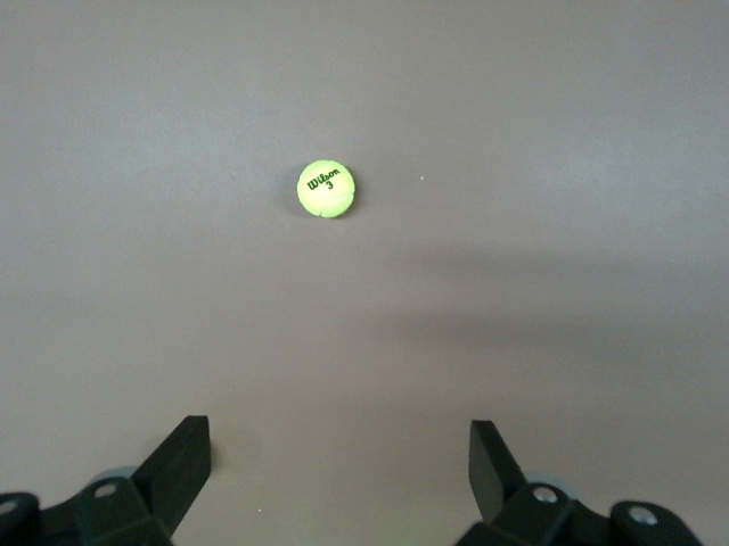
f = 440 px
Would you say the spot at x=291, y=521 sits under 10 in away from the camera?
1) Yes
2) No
2

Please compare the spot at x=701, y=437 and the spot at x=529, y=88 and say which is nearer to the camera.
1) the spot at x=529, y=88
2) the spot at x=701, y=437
1

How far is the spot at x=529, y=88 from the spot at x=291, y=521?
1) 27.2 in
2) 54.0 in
1

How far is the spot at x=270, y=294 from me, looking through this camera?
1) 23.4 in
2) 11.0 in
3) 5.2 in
1

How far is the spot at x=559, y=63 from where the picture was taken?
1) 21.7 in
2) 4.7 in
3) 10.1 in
1

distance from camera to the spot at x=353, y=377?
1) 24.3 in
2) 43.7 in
1

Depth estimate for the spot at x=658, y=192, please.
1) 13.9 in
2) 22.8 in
2

